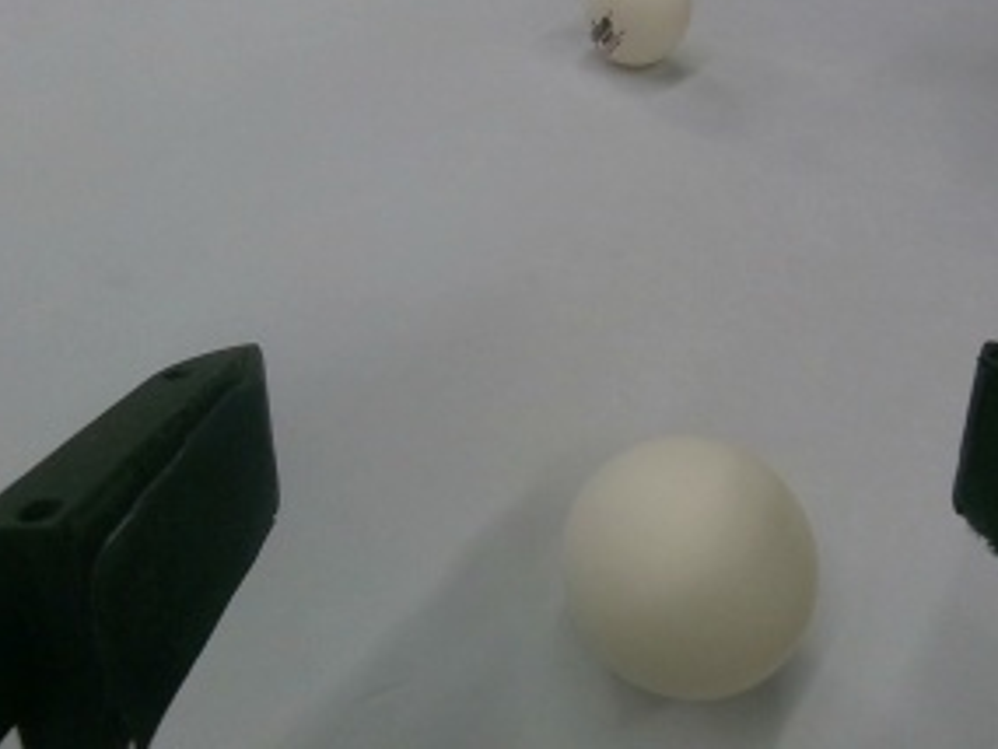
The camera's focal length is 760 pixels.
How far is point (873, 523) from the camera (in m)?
0.15
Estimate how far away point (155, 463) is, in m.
0.06
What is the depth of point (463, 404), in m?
0.17
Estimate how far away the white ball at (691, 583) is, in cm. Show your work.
True span ≈ 3.8 cm
Opposite edges: (691, 439), (691, 698)
Apparent span = 698 - 439 = 259 px
Distance = focal length × true span / apparent span = 760 × 3.8 / 259 = 11.2 cm
